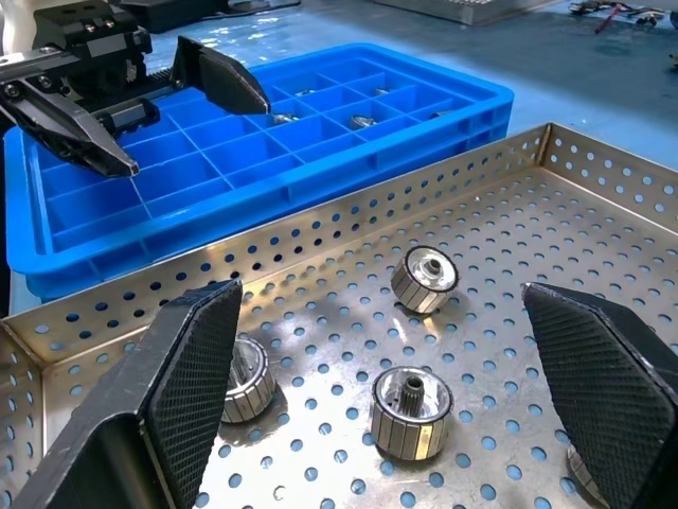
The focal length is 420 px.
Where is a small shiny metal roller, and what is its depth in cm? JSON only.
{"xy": [250, 391], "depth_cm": 19.5}
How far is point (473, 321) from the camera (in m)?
0.24
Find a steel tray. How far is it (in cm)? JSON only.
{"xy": [547, 204], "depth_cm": 32.7}
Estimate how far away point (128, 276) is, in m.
0.23
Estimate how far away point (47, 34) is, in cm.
19.4
